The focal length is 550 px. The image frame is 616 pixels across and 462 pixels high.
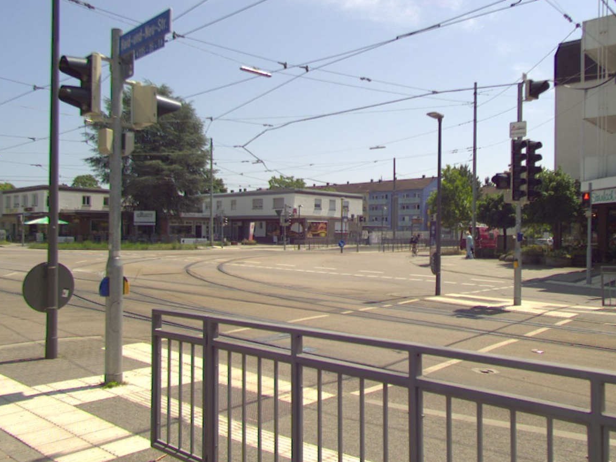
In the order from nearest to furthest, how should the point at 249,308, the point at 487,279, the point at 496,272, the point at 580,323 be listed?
the point at 580,323
the point at 249,308
the point at 487,279
the point at 496,272

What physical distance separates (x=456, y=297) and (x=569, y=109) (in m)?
23.1

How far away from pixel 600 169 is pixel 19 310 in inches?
818

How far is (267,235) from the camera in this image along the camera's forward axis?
76.6 metres

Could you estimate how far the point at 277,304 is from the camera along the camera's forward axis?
11.5m

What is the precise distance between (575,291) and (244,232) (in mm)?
67054

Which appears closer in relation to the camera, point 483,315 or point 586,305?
point 483,315

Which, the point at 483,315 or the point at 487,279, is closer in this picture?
the point at 483,315

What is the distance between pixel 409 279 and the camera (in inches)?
738

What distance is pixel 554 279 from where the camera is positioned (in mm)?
19495

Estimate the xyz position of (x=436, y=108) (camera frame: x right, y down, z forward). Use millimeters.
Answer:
(3291, -3033, 13899)

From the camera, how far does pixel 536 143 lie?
12.2 m

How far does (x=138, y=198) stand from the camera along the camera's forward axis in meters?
65.8

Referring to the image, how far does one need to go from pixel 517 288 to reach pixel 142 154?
53418 mm

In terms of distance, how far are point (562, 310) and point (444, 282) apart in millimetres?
6886

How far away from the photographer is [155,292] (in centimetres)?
1371

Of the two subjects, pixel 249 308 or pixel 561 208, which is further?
pixel 561 208

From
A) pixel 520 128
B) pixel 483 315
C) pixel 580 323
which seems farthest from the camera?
pixel 520 128

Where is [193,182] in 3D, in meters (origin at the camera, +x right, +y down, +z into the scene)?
(-12.96, -5.35, 63.52)

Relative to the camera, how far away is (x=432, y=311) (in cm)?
1065

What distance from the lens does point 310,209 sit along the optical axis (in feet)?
238

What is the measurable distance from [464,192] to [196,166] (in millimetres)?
32771

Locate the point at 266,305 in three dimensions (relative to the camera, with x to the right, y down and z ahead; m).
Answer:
(-0.83, 1.48, 11.30)
